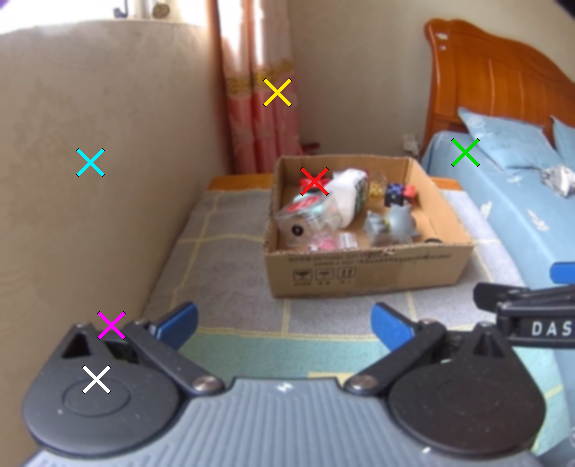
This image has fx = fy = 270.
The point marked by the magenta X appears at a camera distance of ten inches.
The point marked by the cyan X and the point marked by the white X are ten inches apart.
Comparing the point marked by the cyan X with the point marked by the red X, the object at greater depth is the point marked by the red X.
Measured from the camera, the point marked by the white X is two inches away.
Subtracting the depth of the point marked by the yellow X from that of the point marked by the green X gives eight inches.
